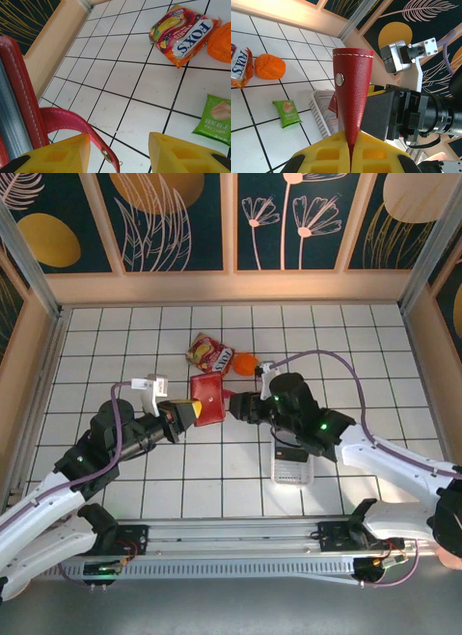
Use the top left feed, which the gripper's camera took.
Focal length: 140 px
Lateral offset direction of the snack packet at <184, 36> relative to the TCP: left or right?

Right.

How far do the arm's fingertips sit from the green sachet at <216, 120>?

~20.2 cm.

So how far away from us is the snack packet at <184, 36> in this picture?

~29.1 cm.

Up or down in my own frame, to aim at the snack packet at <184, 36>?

Up.

